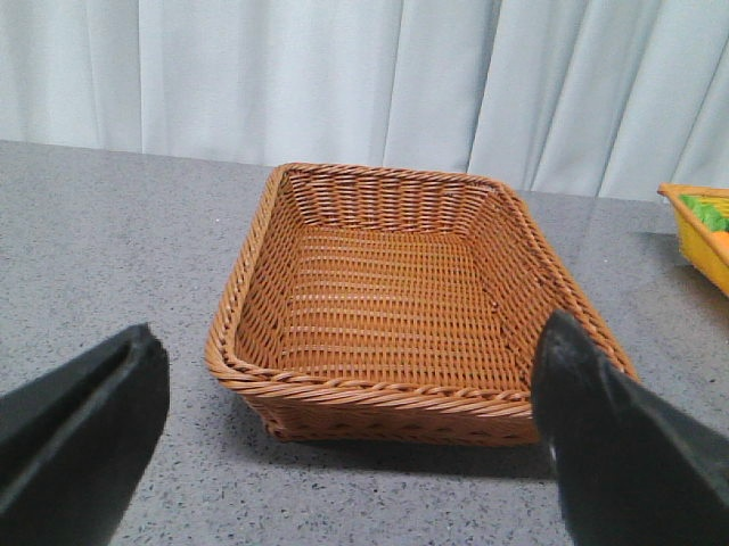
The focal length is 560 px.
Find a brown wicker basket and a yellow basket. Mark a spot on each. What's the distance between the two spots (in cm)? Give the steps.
Brown wicker basket: pixel (391, 296), depth ≈ 47.1 cm
Yellow basket: pixel (702, 249), depth ≈ 54.3 cm
Offset across the image ≈ 30.5 cm
Depth offset = 54.3 − 47.1 = 7.2 cm
Total distance = √(offset across the image² + depth offset²) = √(30.5² + 7.2²) = 31.3 cm
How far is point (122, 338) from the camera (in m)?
0.088
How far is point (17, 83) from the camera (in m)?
0.689
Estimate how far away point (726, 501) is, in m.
0.061
